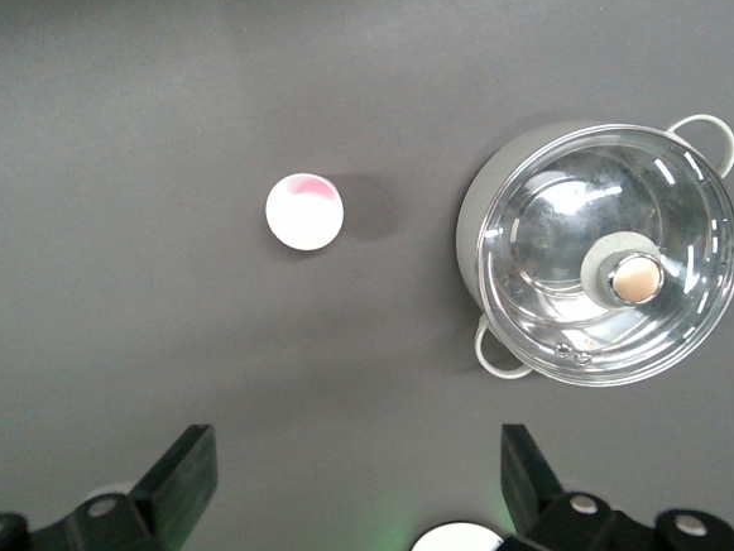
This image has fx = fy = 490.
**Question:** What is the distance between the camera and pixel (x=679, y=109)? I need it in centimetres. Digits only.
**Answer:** 52.8

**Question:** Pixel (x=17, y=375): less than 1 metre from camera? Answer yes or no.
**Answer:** Yes

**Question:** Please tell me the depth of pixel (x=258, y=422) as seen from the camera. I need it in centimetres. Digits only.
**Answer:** 65.3

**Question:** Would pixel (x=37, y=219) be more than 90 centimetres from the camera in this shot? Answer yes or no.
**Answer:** No

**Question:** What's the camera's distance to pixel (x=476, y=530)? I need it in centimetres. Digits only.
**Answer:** 66.5

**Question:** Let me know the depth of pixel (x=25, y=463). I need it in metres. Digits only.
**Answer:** 0.682

